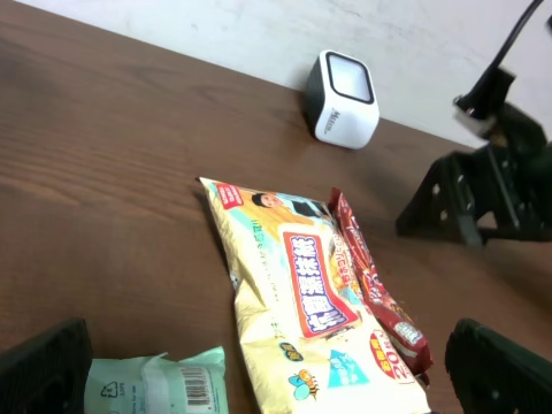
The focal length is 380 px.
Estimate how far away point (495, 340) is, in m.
0.08
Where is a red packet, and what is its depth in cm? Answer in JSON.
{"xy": [408, 340], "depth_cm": 27.5}
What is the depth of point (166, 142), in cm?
38.1
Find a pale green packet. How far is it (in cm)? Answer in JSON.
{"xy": [147, 384], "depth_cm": 19.2}
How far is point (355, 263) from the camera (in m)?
0.31
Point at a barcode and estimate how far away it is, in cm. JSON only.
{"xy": [193, 374], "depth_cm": 20.7}
